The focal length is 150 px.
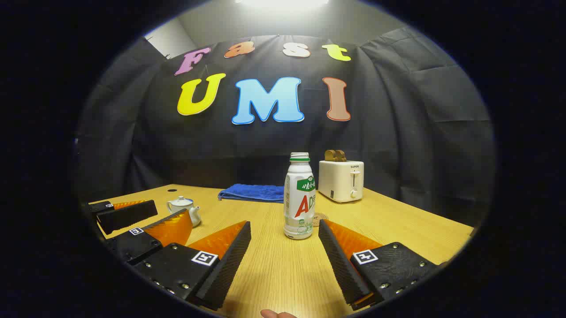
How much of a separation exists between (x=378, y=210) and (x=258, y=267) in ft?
1.30

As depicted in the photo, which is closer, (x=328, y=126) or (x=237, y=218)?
(x=237, y=218)

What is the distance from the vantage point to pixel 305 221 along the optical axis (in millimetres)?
252

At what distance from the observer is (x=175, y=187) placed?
0.60 m

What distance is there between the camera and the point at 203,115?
2.048 ft

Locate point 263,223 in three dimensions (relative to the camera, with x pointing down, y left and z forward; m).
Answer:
(0.178, 0.053, 0.330)

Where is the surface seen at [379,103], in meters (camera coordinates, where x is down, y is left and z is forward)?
(-0.406, -0.573, 0.630)

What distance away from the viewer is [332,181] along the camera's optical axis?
1.610 feet

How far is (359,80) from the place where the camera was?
64.6cm

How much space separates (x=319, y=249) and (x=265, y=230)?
137mm

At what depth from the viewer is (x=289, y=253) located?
0.20 meters

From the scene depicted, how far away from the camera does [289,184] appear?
0.26 m

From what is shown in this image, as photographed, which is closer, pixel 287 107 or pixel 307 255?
pixel 307 255

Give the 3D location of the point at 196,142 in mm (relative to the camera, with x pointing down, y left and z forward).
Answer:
(-122, 462, 638)

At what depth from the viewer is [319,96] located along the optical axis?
65.2cm

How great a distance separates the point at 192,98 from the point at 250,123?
440 millimetres

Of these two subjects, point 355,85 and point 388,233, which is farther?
point 355,85

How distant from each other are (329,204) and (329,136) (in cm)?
38.6

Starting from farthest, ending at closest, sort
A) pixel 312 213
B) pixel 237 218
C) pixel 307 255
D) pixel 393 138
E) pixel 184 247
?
pixel 393 138
pixel 237 218
pixel 312 213
pixel 307 255
pixel 184 247

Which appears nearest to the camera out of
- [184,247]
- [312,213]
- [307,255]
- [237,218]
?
[184,247]

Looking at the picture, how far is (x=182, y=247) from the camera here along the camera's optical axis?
0.215 feet

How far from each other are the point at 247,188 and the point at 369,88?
0.94m

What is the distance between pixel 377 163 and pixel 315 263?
2.267ft
